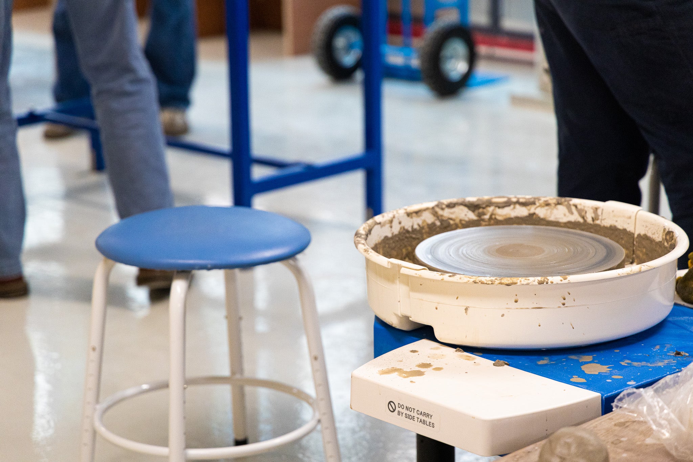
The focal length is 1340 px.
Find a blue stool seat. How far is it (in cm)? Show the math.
Pixel: (202, 239)
Opposite edges: (96, 241), (308, 235)
Apparent span = √((308 - 96)² + (241 - 235)²) = 212 px
True span ≈ 31.3 cm
Depth = focal length × true span / apparent span = 1340 × 31.3 / 212 = 197.8 cm
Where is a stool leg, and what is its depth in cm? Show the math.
Pixel: (235, 356)
Opposite edges: (231, 269), (240, 444)
Apparent span = √((240 - 231)² + (444 - 269)²) = 175 px
True span ≈ 29.5 cm
Depth = focal length × true span / apparent span = 1340 × 29.5 / 175 = 225.9 cm
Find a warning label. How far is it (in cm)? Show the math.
Pixel: (414, 415)
Opposite edges: (386, 404), (439, 424)
Apparent span = √((439 - 386)² + (424 - 404)²) = 57 px
True span ≈ 6.9 cm
Depth = focal length × true span / apparent span = 1340 × 6.9 / 57 = 162.2 cm
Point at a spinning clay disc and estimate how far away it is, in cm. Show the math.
Pixel: (520, 252)
Opposite edges: (416, 250), (624, 252)
Apparent span = √((624 - 416)² + (252 - 250)²) = 208 px
True span ≈ 29.3 cm
Depth = focal length × true span / apparent span = 1340 × 29.3 / 208 = 188.8 cm
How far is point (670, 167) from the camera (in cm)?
212.3
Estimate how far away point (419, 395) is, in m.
1.612
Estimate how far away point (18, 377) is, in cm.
257.0
